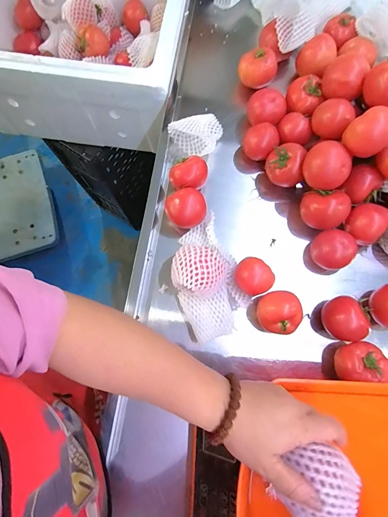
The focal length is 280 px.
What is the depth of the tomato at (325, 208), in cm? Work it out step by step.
Edge pixels: (299, 210), (351, 210)
Real size ≈ 8.9 cm
Size in the image = 351 − 299 = 52 px
Depth = focal length × real size ÷ size in the image = 280 × 8.9 ÷ 52 = 47.9 cm
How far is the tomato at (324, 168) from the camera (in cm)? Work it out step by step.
Edge pixels: (326, 140), (326, 191)
Real size ≈ 8.3 cm
Size in the image = 191 − 140 = 51 px
Depth = focal length × real size ÷ size in the image = 280 × 8.3 ÷ 51 = 45.6 cm
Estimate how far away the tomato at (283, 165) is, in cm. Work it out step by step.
Edge pixels: (285, 143), (285, 187)
Real size ≈ 8.0 cm
Size in the image = 187 − 143 = 44 px
Depth = focal length × real size ÷ size in the image = 280 × 8.0 ÷ 44 = 50.9 cm
